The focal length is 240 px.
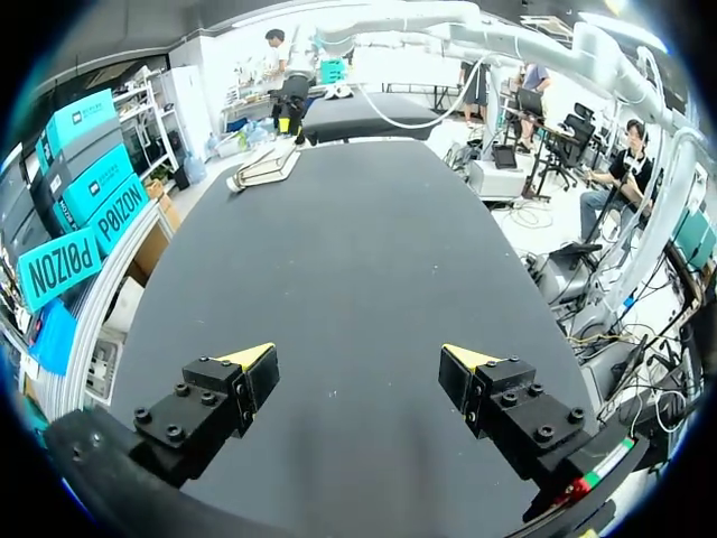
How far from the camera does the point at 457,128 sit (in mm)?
3273

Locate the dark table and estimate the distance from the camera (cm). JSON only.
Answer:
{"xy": [337, 248], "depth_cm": 37.5}

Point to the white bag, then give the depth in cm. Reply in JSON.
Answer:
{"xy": [266, 167], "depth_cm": 55.3}

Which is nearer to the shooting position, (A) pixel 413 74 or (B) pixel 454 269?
(B) pixel 454 269

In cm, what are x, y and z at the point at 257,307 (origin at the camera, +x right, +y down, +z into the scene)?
(-14.0, 5.6, 30.6)

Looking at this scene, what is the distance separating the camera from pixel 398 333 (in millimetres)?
268

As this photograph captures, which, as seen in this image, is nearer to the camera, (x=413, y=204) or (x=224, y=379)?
(x=224, y=379)

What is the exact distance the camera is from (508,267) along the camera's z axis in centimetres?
32.0

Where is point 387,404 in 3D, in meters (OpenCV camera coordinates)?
(0.030, 0.139, 0.213)

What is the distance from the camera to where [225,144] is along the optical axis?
314.7cm

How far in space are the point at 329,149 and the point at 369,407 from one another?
73.0 cm

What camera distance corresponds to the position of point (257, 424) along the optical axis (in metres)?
0.20

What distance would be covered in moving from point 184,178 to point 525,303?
373.5 cm

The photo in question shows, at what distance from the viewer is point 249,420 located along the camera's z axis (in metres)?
0.07

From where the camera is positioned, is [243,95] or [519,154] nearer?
[519,154]

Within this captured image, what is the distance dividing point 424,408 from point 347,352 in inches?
4.16

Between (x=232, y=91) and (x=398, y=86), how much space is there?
3.29 meters

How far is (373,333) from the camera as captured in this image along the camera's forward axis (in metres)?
0.27

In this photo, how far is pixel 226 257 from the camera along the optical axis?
1.261 ft
